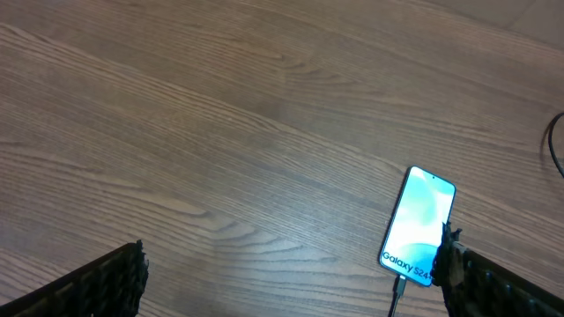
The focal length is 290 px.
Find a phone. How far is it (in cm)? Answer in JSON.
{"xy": [426, 201], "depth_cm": 41.1}
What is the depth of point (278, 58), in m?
0.478
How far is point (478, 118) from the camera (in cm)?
48.7
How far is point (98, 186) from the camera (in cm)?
37.0
